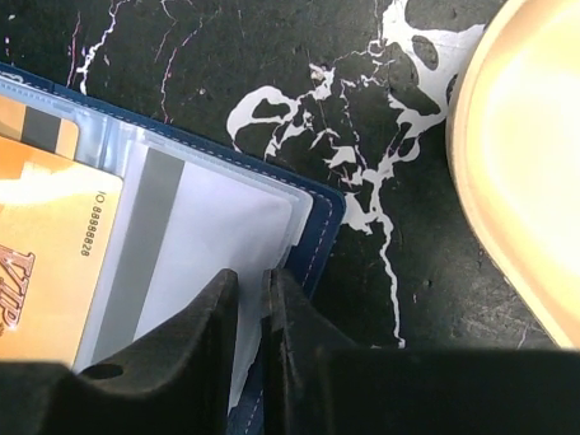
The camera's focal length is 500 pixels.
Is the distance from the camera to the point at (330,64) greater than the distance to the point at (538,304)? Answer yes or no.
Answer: Yes.
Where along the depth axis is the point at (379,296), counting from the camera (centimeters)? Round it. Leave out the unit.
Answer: 15
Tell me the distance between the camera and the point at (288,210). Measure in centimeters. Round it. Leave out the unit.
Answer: 15
